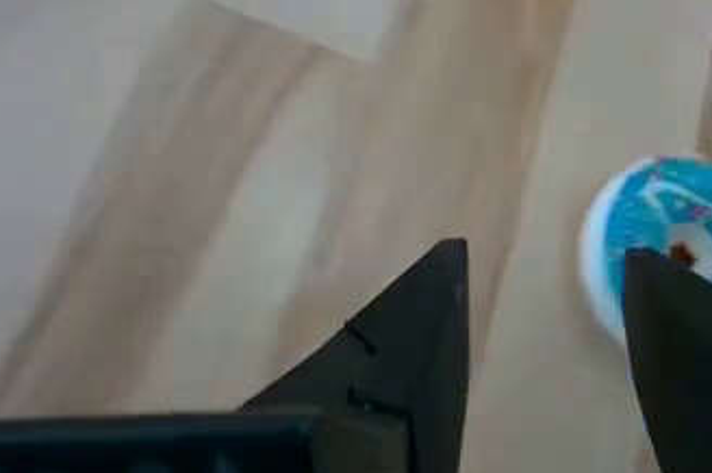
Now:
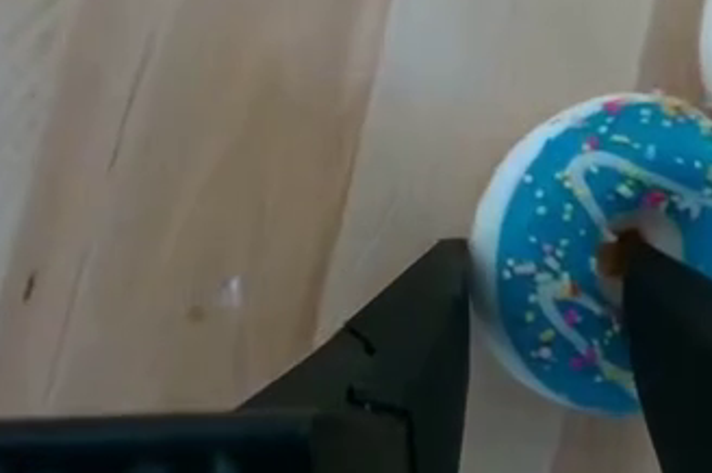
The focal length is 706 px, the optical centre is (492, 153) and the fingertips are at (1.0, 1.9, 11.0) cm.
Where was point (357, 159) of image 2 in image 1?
[526, 188]
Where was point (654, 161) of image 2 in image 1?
[694, 186]
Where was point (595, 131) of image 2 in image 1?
[658, 169]
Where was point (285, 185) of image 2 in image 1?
[482, 200]
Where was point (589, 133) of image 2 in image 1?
[654, 170]
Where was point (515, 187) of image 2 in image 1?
[613, 200]
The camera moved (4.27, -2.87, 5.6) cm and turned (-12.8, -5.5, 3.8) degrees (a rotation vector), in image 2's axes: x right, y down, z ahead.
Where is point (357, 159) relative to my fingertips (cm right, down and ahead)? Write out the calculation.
Match in image 1: (526, 188)
Lens distortion: small
Without the rotation = (526, 188) rotated by (12.8, 5.5, -3.8) degrees = (593, 24)
Shift in x = 593 − 357 = 236 px
Pixels from centre = 593 − 492 = 101 px
Depth = (focal length × move right − pixels from centre × move ahead) ÷ shift = (706 × 4.27 − 101 × 5.6) ÷ 236 = (3014.62 − 565.6) ÷ 236 = 2449.02 ÷ 236 = 10.4 cm
Right of the camera = (x − centre x) × depth ÷ focal length = (357 − 492) × 10.4 ÷ 706 = -2.0 cm
Down from the camera = (y − centre y) × depth ÷ focal length = (159 − 153) × 10.4 ÷ 706 = 0.1 cm
Offset = (right, down, depth) − fingertips = (-2.0, 0.1, 10.4) − (1.0, 1.9, 11.0) = (-3.0, -1.8, -0.6) cm
If I closed now, would that point be between the fingertips? no
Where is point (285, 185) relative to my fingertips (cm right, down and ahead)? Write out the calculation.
Match in image 1: (482, 200)
Lens distortion: small
Without the rotation = (482, 200) rotated by (12.8, 5.5, -3.8) degrees = (548, 39)
Shift in x = 548 − 285 = 263 px
Pixels from centre = 548 − 492 = 56 px
Depth = (focal length × move right − pixels from centre × move ahead) ÷ shift = (706 × 4.27 − 56 × 5.6) ÷ 263 = (3014.62 − 313.6) ÷ 263 = 2701.02 ÷ 263 = 10.3 cm
Right of the camera = (x − centre x) × depth ÷ focal length = (285 − 492) × 10.3 ÷ 706 = -3.0 cm
Down from the camera = (y − centre y) × depth ÷ focal length = (185 − 153) × 10.3 ÷ 706 = 0.5 cm
Offset = (right, down, depth) − fingertips = (-3.0, 0.5, 10.3) − (1.0, 1.9, 11.0) = (-4.0, -1.4, -0.7) cm
If I closed now, would that point be between the fingertips? maybe
